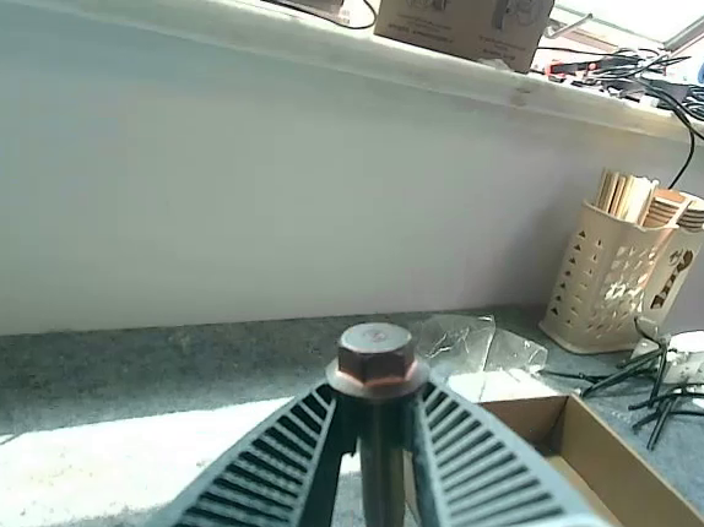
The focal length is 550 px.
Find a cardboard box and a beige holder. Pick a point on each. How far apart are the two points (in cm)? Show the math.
Cardboard box: pixel (617, 483), depth: about 39.3 cm
Beige holder: pixel (615, 256), depth: about 57.4 cm
Offset in the image plane: about 18.7 cm
Depth offset = 57.4 - 39.3 = 18.1 cm
Total distance = sqrt(offset in the image plane^2 + depth offset^2) = sqrt(18.7^2 + 18.1^2) = 26.0 cm
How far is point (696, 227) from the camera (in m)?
0.600
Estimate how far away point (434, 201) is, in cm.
56.5
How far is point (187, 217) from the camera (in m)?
0.460
